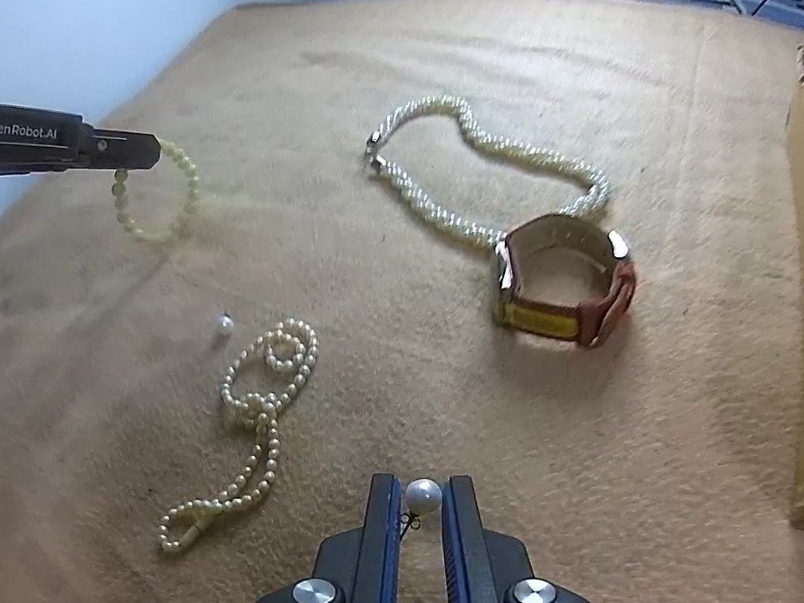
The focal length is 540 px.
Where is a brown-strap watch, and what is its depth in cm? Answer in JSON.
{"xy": [583, 322], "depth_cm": 18.5}
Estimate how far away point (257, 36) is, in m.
0.52
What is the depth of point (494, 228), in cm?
24.3
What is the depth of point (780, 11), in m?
0.43
